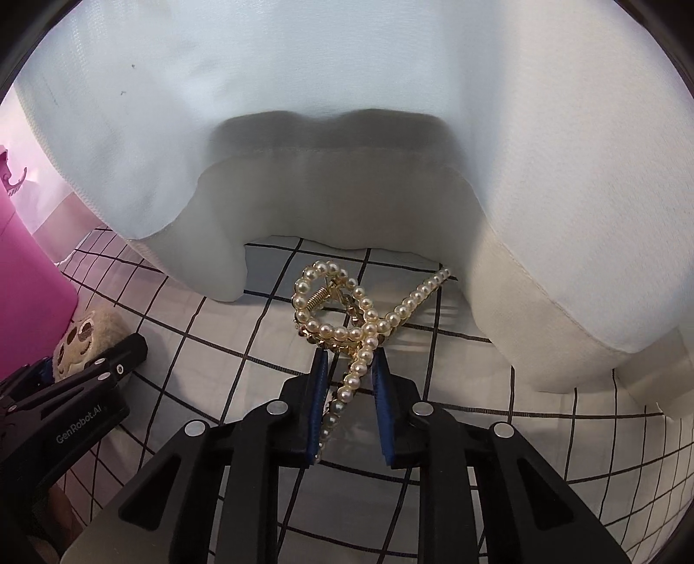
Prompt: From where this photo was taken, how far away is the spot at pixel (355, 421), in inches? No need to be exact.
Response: ~5 inches.

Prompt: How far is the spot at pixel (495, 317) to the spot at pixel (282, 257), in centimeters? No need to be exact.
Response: ~14 centimeters.

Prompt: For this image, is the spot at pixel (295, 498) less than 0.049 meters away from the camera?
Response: No.

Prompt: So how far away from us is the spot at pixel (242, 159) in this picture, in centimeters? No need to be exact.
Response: ~12 centimeters.

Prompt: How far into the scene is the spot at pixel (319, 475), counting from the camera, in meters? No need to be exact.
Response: ~0.11 meters.

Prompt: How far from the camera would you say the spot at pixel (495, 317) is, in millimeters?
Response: ~112 millimeters.

